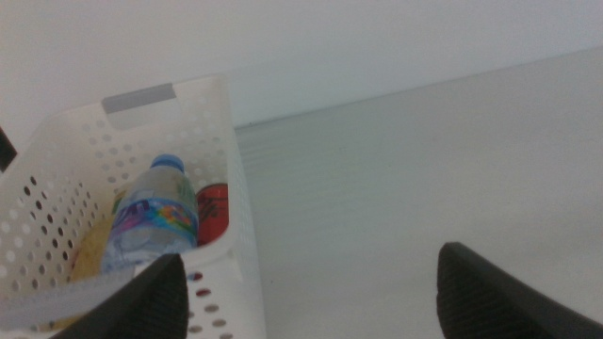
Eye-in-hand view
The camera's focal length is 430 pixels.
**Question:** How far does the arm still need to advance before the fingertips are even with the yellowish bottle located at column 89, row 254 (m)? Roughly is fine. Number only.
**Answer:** 0.26

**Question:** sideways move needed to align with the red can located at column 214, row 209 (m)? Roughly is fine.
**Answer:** left: 0.09

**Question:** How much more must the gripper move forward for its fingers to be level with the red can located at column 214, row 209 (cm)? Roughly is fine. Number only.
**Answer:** 27

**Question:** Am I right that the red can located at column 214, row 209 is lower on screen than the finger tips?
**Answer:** no

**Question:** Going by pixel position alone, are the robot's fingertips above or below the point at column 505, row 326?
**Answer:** above

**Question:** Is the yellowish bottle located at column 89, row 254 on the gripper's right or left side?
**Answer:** left

